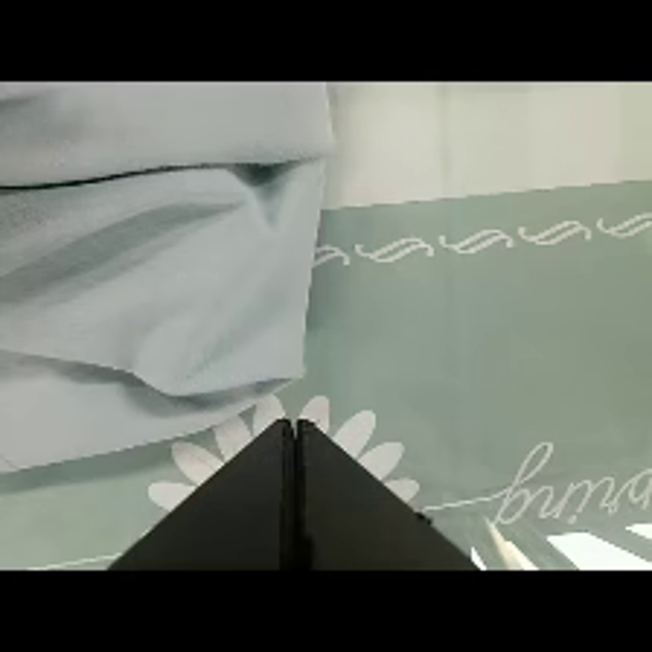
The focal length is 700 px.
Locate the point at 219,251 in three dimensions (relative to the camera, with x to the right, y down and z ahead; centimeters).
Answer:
(-3.3, -3.4, 27.4)

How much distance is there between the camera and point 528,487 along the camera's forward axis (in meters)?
0.32

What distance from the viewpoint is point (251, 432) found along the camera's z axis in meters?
0.29

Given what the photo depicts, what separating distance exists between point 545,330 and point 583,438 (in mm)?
54

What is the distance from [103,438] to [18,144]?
0.12 metres

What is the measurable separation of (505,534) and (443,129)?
18.0 cm

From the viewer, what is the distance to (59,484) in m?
0.28

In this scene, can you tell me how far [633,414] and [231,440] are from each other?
18.1cm

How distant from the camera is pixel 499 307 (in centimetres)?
29.7

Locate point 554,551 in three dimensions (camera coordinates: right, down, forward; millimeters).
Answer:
(116, 99, 322)

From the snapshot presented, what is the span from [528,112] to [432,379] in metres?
0.12

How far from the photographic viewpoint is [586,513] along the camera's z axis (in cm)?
32.2

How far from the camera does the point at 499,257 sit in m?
0.29

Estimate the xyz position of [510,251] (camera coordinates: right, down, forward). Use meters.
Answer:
(0.087, -0.036, 0.293)

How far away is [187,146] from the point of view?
264mm

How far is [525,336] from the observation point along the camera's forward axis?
0.30 meters

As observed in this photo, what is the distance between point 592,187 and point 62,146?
0.698ft

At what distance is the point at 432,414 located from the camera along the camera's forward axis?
301mm
